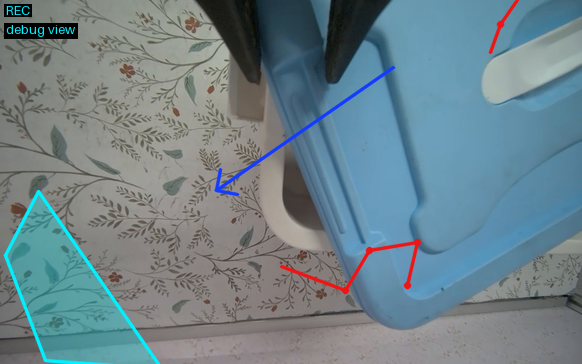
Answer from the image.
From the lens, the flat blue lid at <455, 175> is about 0.12 m away.
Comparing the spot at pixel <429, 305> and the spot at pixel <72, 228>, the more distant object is the spot at pixel <72, 228>.
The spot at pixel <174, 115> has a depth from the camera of 0.25 m.
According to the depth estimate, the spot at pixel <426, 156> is 0.11 m from the camera.
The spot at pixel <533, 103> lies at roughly 0.12 m from the camera.
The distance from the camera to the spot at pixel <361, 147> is 0.11 m.
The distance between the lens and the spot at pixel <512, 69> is 0.11 m.
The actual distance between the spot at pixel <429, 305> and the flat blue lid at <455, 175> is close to 0.08 m.
